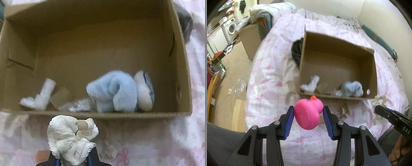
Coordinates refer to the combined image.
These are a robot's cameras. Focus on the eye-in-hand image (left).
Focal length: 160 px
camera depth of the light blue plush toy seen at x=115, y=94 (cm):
20.5
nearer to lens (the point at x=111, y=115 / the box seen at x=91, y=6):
point at x=111, y=115
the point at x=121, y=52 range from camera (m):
0.284
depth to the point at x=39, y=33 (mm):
329
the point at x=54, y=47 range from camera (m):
0.328
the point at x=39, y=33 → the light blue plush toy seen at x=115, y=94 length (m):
0.233
